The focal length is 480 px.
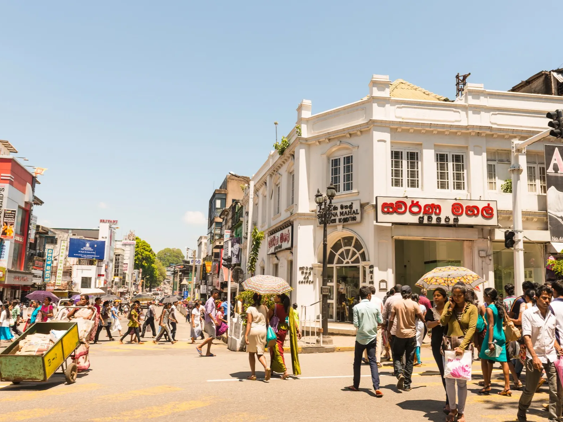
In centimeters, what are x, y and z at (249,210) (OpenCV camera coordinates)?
(-255, -6, 3842)

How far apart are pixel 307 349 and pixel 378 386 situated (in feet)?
23.3

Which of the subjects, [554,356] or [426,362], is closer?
[554,356]

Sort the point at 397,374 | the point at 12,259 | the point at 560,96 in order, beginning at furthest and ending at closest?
the point at 12,259, the point at 560,96, the point at 397,374

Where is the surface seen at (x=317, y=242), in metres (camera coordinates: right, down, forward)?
(1.72, 1.52, 23.03)

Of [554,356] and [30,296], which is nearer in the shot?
[554,356]

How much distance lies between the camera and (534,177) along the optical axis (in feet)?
74.6

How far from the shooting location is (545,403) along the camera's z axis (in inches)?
291

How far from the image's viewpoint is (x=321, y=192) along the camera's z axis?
23089 millimetres

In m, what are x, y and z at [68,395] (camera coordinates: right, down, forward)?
(-3.59, 3.13, 8.32)

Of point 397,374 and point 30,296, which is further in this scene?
point 30,296

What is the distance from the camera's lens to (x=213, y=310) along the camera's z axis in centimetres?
1739

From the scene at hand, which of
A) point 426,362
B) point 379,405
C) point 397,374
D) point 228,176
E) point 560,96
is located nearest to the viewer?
point 379,405

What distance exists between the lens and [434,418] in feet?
21.3

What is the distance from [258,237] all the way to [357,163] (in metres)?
11.4

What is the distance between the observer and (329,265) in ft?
75.1

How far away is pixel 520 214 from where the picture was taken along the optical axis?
1595cm

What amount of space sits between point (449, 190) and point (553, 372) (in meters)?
16.8

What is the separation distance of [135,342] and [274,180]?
548 inches

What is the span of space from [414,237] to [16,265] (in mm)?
41966

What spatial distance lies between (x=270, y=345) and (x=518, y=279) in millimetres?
9856

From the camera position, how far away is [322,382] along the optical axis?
30.8 ft

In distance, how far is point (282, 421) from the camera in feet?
21.0
